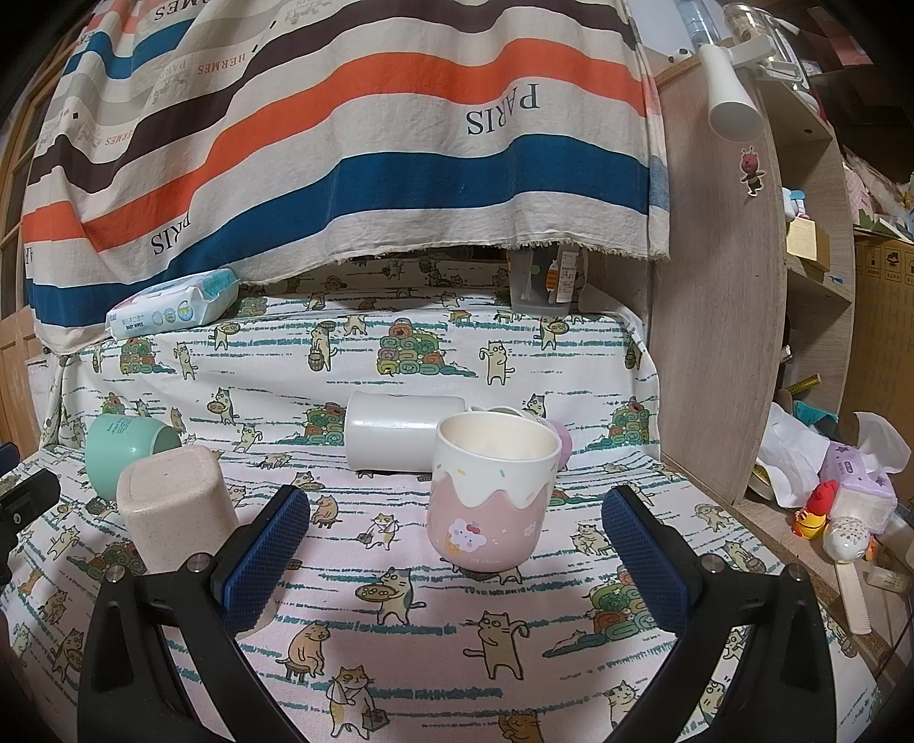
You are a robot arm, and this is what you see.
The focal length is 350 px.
Any idea how wide the white cup located at x=493, y=463 is in centimetres? Roughly is fine.
Answer: 7 centimetres
Estimate the distance from the camera to the cat-print cloth located at x=544, y=651. Give it in centimetres. Roughly is fine.
Answer: 15 centimetres
Which of the white cup located at x=493, y=463 or the wipes pack located at x=192, y=300 is the shorter distance from the camera?
Answer: the white cup
